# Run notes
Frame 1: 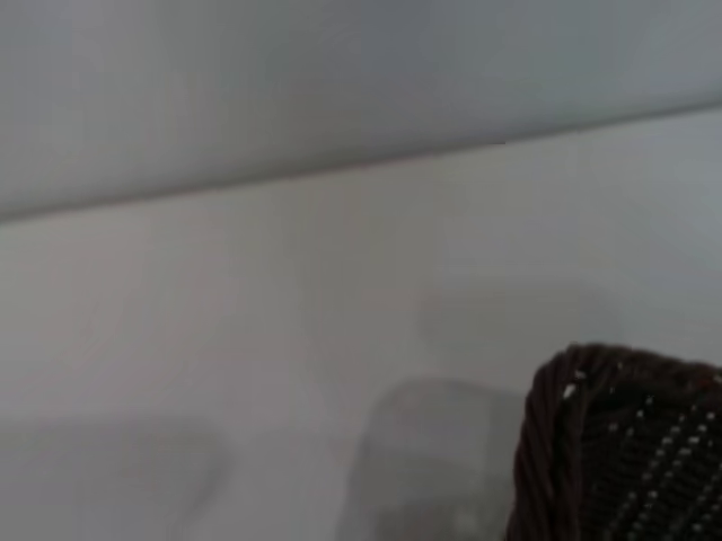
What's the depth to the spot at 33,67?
around 26cm
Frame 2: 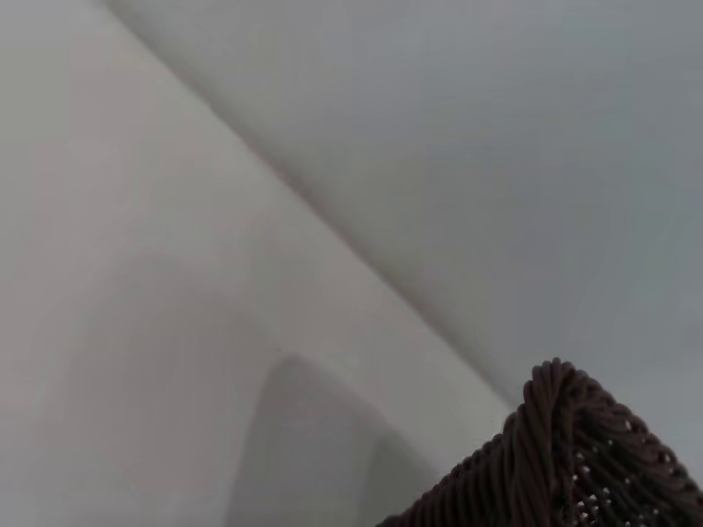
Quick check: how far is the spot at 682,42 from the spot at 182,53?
around 22cm
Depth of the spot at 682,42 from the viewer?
around 28cm
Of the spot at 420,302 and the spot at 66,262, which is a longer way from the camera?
the spot at 420,302
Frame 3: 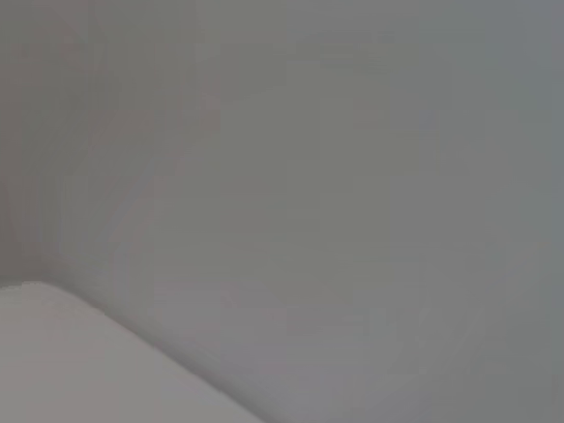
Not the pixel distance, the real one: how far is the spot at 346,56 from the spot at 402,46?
around 3cm
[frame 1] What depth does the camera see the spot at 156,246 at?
around 31cm
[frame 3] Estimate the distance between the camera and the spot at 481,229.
around 34cm
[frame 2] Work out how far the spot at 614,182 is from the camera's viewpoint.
around 34cm
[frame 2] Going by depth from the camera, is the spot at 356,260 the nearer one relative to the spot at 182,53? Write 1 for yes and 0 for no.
0
